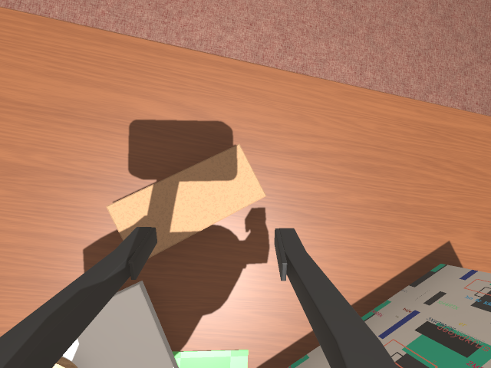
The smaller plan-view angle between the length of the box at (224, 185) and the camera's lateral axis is 28 degrees.
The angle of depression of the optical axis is 78 degrees.
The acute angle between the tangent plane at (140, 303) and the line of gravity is 90 degrees.
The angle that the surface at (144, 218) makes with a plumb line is 90 degrees.
